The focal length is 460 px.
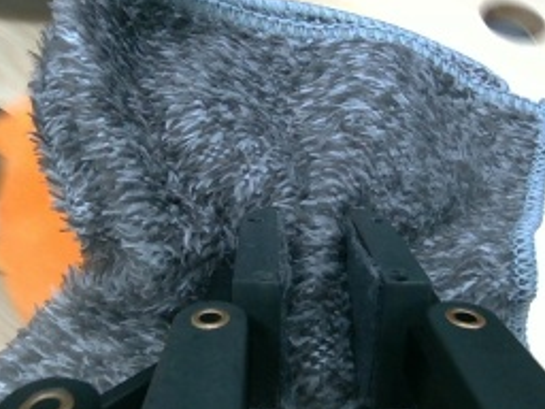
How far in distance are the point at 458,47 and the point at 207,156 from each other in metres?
0.303

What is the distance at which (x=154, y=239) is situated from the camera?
8.9 centimetres

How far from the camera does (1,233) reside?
0.526 feet

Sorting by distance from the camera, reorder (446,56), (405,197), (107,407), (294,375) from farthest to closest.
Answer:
(446,56)
(405,197)
(294,375)
(107,407)

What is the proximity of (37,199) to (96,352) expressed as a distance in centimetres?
9.1

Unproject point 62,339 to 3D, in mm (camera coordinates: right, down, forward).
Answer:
(-41, 27, 90)

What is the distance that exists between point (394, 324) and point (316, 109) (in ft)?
0.202

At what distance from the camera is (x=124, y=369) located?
86 mm

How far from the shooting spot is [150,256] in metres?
0.088

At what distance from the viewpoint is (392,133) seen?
0.385ft

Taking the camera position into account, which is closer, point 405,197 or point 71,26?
point 71,26

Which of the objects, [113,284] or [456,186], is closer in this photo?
[113,284]

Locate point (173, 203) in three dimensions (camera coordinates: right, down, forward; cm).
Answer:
(-2.0, 0.0, 9.4)

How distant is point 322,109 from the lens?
11.8cm

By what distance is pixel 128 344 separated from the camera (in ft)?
0.290

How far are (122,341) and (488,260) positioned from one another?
8.3 centimetres

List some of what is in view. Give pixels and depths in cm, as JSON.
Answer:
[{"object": "fuzzy grey cloth", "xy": [290, 120], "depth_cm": 11.7}]

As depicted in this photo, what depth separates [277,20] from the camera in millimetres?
128
